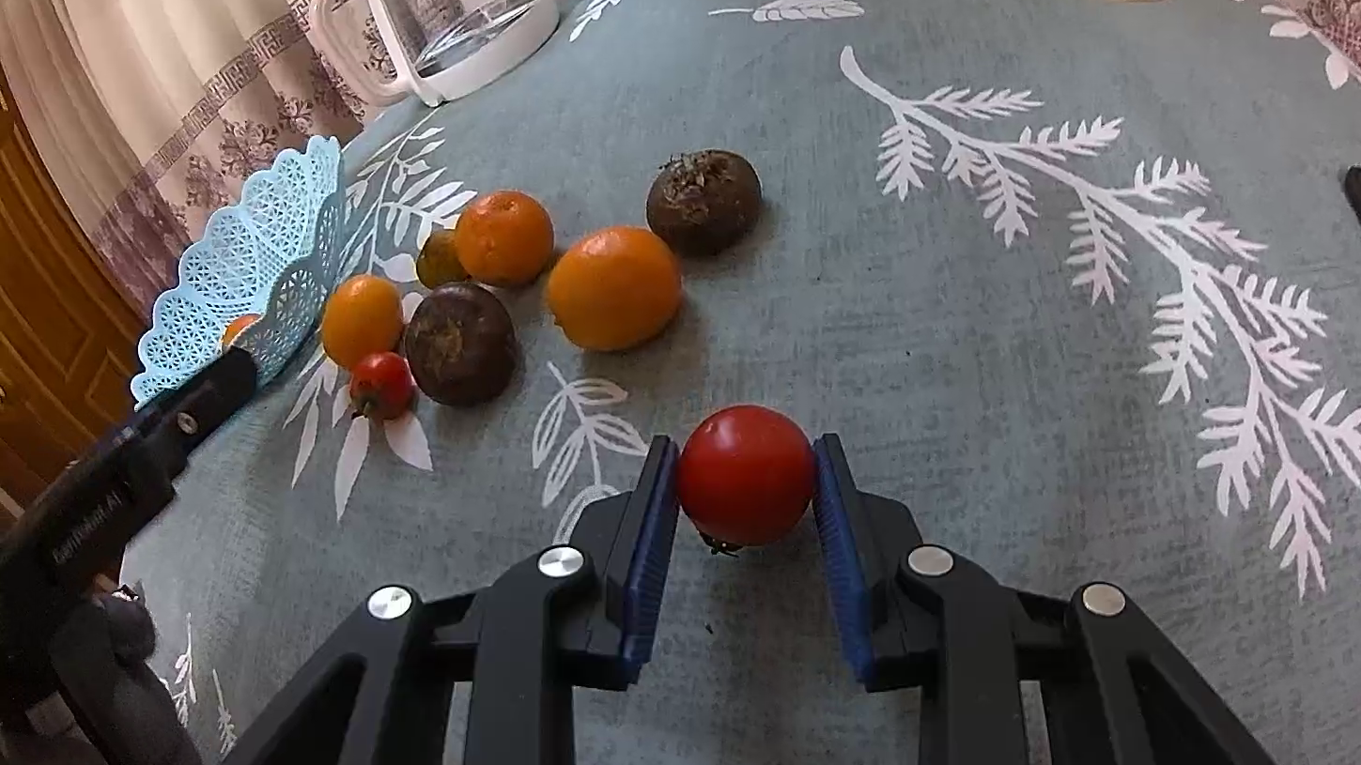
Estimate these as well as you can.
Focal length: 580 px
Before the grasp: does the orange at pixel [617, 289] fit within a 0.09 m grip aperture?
yes
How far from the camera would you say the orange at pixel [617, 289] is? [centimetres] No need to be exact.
about 16 cm
